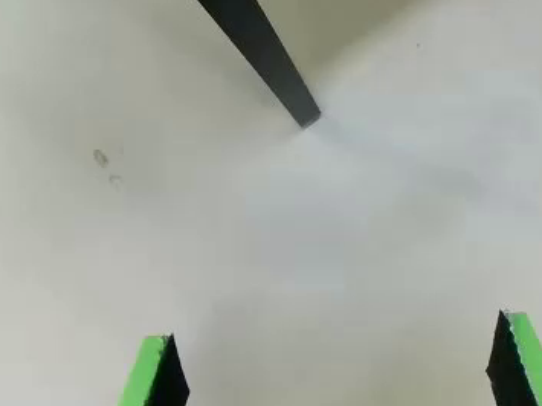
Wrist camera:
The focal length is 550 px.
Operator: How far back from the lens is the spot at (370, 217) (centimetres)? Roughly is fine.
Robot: About 25 cm.
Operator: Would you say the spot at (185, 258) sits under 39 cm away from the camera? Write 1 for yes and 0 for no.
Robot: 1
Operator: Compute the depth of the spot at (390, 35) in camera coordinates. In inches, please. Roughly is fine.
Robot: About 10 in from the camera.
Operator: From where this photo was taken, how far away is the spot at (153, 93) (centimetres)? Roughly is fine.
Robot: Its depth is about 27 cm.
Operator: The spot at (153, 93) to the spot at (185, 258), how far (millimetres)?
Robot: Roughly 84 mm.
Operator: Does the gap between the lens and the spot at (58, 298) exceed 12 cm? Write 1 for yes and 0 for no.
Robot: 1
